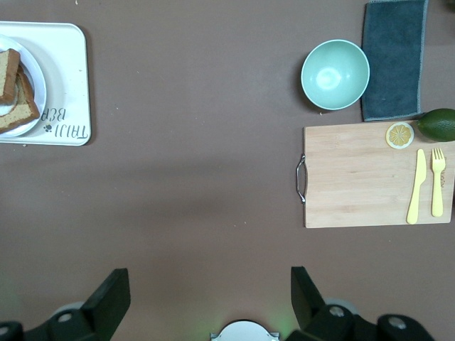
**With the plate at (32, 70) as the goal, is the required motion of the lemon slice to the left or to the right in the image?**
Left.

**one word, left or right: which side of the bread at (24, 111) is the lemon slice on in the picture?**
Right.

**To be horizontally centred in the wrist-camera photo, does the tray at (55, 44) need to move right or left?**
Right.

